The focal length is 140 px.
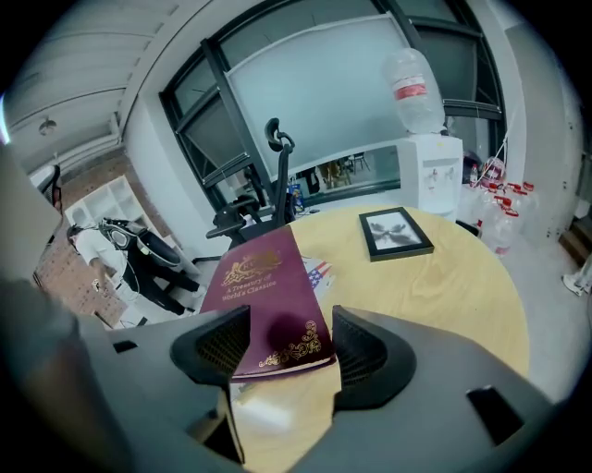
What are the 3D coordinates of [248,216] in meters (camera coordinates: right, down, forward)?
(-0.495, -0.237, 1.490)

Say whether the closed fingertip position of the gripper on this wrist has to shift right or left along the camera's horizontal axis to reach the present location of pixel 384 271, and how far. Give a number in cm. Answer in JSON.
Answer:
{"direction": "right", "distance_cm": 15.1}

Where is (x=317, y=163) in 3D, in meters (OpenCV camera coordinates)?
(0.229, -0.707, 1.212)

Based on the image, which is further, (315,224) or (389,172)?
(389,172)

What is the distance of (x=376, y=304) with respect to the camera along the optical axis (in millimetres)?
162

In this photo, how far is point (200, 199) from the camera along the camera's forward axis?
1607mm

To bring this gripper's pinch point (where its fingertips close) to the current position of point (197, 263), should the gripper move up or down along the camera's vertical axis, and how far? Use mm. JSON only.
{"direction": "down", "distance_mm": 418}

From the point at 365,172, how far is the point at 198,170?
2.032m

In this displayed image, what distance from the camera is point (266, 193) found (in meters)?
1.554

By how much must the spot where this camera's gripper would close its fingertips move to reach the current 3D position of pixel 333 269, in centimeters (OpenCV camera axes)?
(7.9, 0.3, 13.5)

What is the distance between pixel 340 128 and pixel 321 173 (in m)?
0.492

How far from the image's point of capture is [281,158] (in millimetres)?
667

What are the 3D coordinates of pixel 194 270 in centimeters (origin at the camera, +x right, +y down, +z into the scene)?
(-153.5, 50.1, 189.0)

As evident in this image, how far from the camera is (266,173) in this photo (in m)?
1.330

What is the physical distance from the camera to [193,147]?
4.613 feet

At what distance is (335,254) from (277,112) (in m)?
1.408

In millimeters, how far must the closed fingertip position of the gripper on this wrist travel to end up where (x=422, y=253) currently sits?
235

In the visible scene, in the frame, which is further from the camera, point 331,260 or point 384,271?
point 331,260

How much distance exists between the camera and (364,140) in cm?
98.4

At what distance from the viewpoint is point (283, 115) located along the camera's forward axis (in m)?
1.015

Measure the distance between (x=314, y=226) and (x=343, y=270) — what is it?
0.179 meters

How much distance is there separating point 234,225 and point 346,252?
59.0 centimetres

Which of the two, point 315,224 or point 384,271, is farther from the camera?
point 315,224

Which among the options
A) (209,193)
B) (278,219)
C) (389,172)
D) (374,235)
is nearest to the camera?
(374,235)

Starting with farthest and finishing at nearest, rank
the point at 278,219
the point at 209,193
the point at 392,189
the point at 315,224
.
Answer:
1. the point at 209,193
2. the point at 392,189
3. the point at 278,219
4. the point at 315,224

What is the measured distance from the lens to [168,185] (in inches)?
55.43
